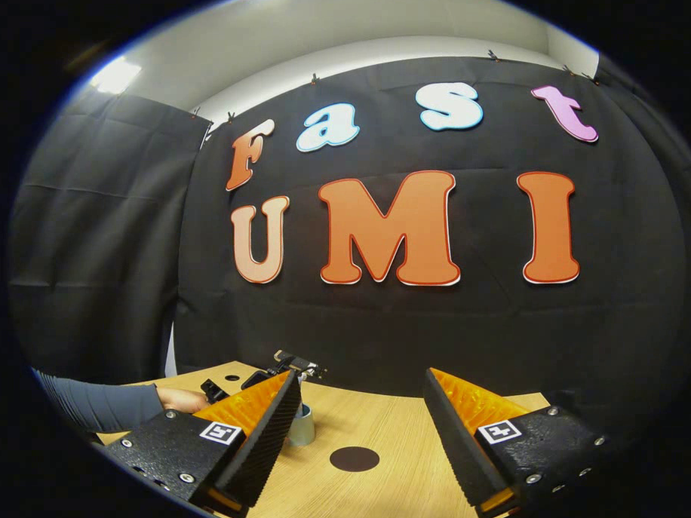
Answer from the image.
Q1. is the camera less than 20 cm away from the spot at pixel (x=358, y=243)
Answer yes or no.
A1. no

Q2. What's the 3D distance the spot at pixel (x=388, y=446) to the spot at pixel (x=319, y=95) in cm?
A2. about 119.9 cm

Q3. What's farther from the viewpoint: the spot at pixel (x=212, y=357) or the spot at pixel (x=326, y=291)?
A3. the spot at pixel (x=212, y=357)

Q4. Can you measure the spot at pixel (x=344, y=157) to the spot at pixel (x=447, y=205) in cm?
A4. about 33.0 cm

